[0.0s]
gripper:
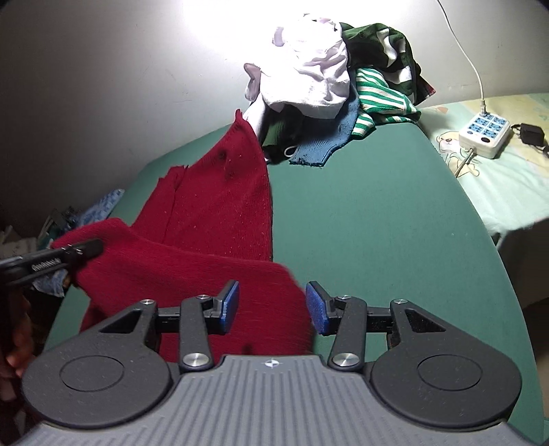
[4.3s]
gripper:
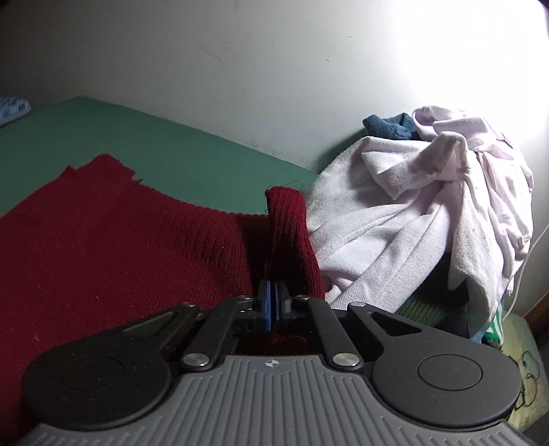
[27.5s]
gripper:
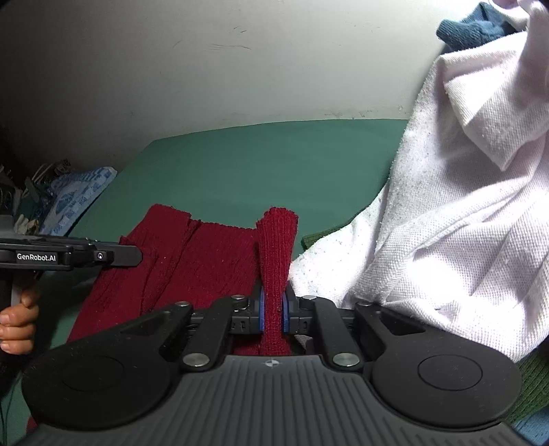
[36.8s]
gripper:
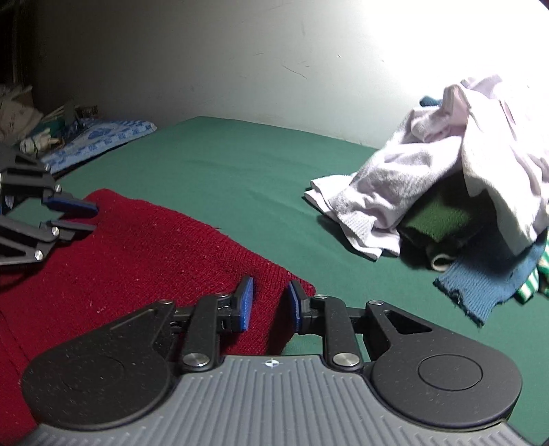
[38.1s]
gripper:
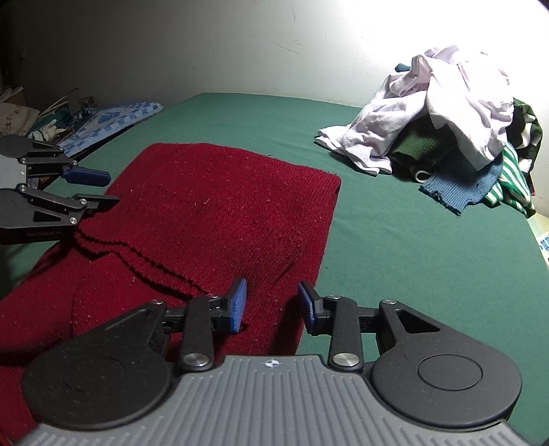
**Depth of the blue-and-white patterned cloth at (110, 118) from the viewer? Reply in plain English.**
Approximately 59.2 centimetres.

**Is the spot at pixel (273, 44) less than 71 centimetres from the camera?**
yes

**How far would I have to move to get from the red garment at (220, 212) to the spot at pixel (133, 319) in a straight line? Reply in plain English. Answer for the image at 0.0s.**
Approximately 30.9 centimetres.

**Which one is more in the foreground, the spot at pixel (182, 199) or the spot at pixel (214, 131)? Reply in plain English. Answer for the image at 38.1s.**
Closer: the spot at pixel (182, 199)

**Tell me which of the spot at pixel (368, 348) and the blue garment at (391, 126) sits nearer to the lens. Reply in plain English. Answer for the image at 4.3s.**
The spot at pixel (368, 348) sits closer.

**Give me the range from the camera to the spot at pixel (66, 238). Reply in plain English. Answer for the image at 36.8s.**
Roughly 15.8 centimetres from the viewpoint.

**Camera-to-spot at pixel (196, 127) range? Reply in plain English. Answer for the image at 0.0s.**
Around 73.8 centimetres.

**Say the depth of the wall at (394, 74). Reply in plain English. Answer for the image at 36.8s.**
I'd estimate 38.9 centimetres.

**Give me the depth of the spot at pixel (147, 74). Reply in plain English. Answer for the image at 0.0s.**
Somewhere near 60.6 centimetres.

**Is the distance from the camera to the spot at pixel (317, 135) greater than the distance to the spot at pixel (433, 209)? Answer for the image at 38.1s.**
yes

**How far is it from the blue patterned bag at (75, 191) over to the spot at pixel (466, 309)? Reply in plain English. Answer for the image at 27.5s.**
The distance is about 73.3 centimetres.

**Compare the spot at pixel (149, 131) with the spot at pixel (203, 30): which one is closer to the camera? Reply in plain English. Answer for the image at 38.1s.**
The spot at pixel (149, 131) is closest.

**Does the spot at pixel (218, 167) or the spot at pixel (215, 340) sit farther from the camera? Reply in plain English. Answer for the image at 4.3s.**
The spot at pixel (218, 167), I'd say.

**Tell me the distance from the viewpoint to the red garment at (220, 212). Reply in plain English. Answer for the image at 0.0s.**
Around 37.8 centimetres.

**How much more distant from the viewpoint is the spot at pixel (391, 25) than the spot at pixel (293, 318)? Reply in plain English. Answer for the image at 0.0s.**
Just about 28.5 centimetres.

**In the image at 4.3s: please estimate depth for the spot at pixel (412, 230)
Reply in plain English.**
16.4 centimetres or so.

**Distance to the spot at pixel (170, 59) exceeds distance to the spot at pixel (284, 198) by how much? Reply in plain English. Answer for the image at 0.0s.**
By about 21.8 centimetres.

